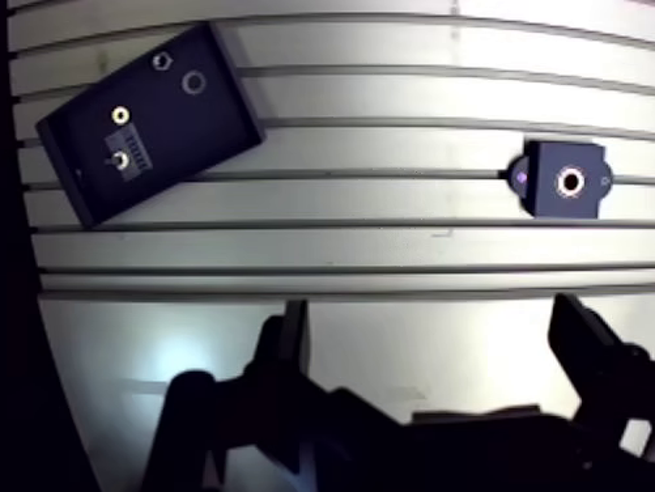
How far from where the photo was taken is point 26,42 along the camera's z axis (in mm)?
435

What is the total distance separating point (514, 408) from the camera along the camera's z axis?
55.4 centimetres

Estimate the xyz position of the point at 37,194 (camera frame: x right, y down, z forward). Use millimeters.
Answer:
(-325, -58, 491)

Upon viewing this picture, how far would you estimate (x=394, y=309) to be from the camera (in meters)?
0.511

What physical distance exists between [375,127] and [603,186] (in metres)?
0.244

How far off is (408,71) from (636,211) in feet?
0.965

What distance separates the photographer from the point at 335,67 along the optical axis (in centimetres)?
44.9

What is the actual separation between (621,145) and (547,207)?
0.385ft

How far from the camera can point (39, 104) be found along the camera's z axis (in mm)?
459

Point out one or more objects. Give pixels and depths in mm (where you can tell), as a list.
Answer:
- bearing [194,81]: 443 mm
- counter [354,196]: 485 mm
- smaller ring [161,60]
- dark rectangular tray [191,136]: 462 mm
- housing [562,181]: 447 mm

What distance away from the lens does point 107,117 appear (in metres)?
0.457

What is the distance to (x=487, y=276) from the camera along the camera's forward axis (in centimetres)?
51.0

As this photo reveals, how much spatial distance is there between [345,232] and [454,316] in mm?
145

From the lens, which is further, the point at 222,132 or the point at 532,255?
the point at 532,255

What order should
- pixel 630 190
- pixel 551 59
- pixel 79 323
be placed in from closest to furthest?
pixel 551 59
pixel 630 190
pixel 79 323

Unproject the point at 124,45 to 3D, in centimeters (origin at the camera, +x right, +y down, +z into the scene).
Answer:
(-20.1, -19.8, 43.9)

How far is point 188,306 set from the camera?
513 mm
